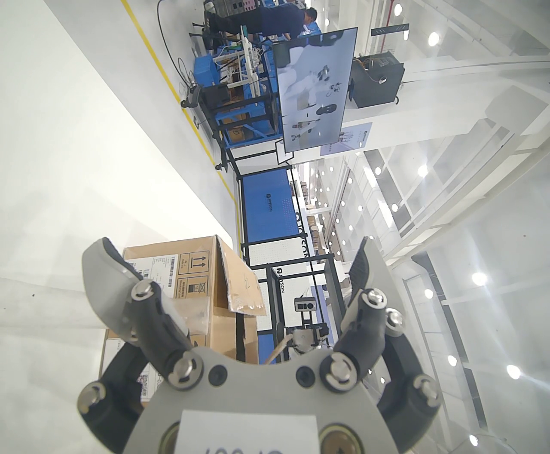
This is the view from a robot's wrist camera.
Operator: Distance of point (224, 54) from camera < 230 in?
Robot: Yes
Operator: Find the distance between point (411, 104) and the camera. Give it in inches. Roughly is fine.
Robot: 128 in
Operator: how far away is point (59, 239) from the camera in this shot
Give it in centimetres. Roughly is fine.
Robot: 24 cm
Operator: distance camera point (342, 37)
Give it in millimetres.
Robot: 1907 mm
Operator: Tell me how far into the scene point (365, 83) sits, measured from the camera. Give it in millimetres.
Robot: 3050 mm
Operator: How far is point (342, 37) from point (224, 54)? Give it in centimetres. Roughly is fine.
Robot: 209 cm
